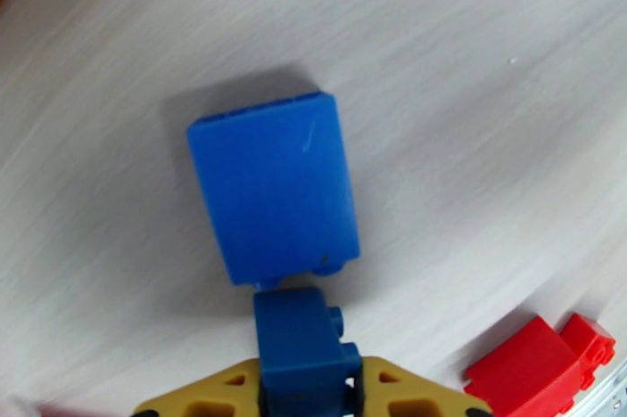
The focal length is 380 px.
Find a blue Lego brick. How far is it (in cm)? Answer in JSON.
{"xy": [270, 160], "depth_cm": 7.5}
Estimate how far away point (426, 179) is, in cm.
9.7
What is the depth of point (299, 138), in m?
0.074
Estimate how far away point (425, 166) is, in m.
0.096
